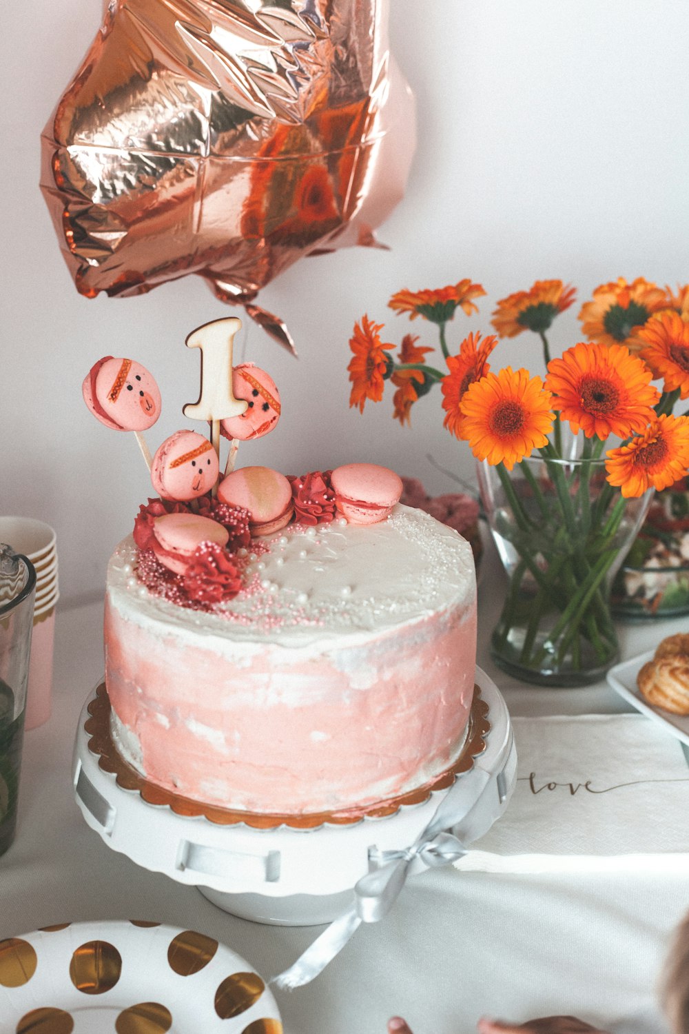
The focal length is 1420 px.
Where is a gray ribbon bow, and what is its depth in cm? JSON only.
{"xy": [395, 876], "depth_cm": 81.9}
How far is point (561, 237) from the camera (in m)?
1.40
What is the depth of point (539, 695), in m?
1.13
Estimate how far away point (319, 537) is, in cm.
90.1
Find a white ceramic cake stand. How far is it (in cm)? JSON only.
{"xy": [281, 851], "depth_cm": 81.2}
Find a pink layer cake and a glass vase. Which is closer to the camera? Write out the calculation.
Pink layer cake: pixel (301, 670), depth ≈ 79.4 cm
Glass vase: pixel (557, 564), depth ≈ 110.8 cm
Compare the depths: 79.4 < 110.8
Answer: pink layer cake
